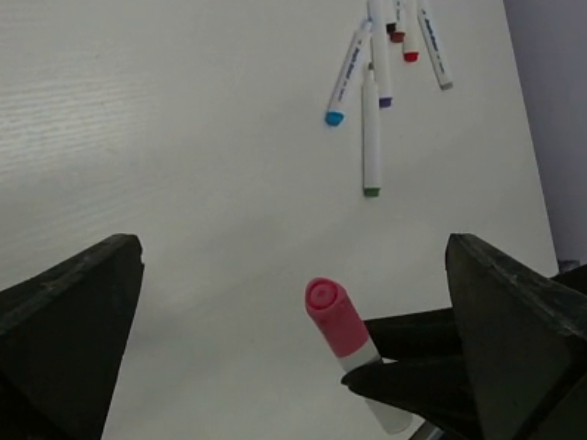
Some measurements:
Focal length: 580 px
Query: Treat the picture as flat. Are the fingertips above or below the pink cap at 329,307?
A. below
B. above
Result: B
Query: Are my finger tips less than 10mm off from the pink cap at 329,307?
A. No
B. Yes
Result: A
